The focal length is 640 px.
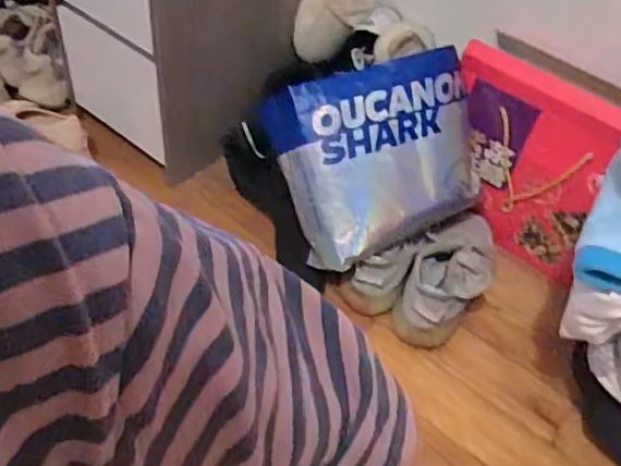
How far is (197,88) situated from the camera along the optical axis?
52.06 inches

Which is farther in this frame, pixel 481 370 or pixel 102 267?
pixel 481 370

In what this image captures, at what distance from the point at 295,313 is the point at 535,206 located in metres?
0.84

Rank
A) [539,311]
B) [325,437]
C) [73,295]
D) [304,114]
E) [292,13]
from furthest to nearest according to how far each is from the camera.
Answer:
[292,13] → [539,311] → [304,114] → [325,437] → [73,295]

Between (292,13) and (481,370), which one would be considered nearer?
(481,370)

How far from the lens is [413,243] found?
3.412 ft

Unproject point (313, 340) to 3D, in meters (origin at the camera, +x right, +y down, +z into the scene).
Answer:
(0.001, 0.048, 0.285)

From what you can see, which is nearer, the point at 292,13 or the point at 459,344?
the point at 459,344

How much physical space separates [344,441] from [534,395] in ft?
2.48

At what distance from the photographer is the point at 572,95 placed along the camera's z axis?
3.122 ft

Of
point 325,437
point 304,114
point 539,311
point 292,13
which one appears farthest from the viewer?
point 292,13

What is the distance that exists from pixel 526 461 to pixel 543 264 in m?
0.33

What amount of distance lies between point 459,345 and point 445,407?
0.352ft

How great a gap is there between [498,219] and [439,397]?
1.063 ft

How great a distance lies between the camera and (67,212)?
0.17m

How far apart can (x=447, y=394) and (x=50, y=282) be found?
2.885ft

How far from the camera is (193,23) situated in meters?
1.16

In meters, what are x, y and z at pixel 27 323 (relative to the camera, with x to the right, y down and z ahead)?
(-0.070, 0.023, 0.159)

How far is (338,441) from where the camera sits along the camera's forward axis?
270 mm

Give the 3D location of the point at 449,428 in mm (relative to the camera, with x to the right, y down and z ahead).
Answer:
(203, 285, 934)

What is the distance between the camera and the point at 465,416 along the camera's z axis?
0.94 meters

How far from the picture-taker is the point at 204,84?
130.7cm

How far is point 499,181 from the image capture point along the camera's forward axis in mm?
1055
